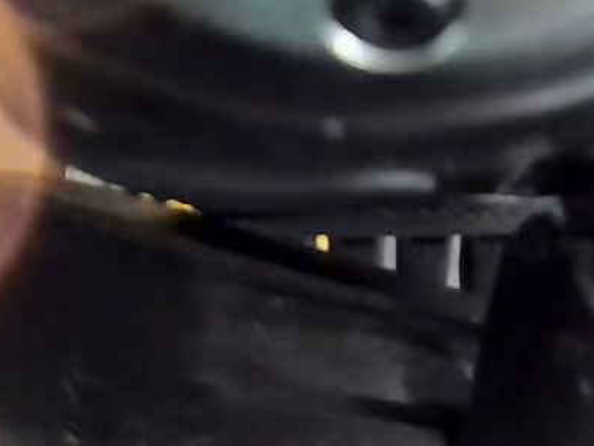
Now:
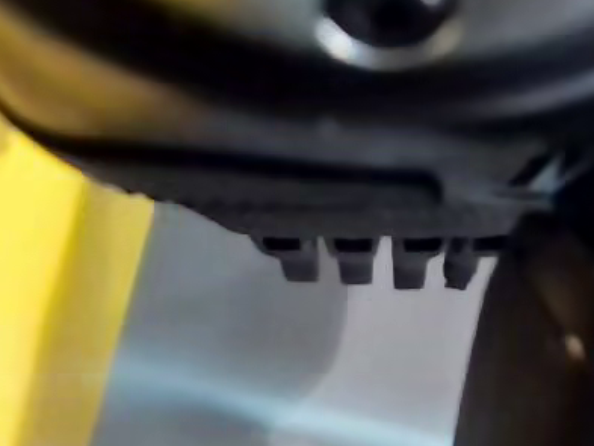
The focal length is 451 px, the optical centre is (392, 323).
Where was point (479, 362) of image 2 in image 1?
on the gripper
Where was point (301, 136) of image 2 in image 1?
on the gripper
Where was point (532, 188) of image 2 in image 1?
on the gripper
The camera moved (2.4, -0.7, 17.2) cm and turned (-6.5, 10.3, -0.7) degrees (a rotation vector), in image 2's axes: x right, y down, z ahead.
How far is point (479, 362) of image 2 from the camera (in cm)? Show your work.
Same point in image 1: it moves with the camera, so can't triangulate
Depth: about 6.5 cm
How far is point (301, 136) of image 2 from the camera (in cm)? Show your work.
Same point in image 1: it moves with the camera, so can't triangulate
Depth: about 5.0 cm
